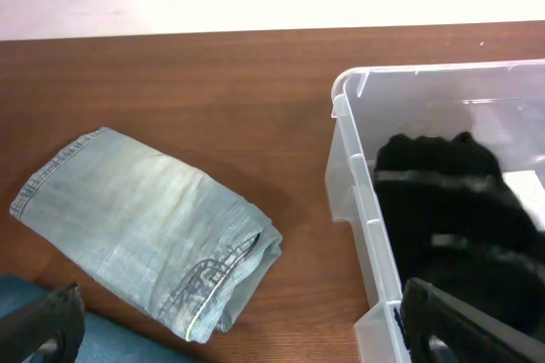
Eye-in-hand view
Question: in gripper frame, up/down to the container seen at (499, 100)? (Unit: mm)
Answer: In the gripper frame, the vertical correction needed to align with the container is 7 millimetres up.

Question: How far away is the cloth seen at (169, 238) from the hand's fingertips? (Unit: mm)
Answer: Straight-line range from the fingertips to the cloth seen at (169, 238): 227 millimetres.

Question: Does reaching the container mean moving the hand left or right?
Answer: For alignment with the container, the direction of travel is right.

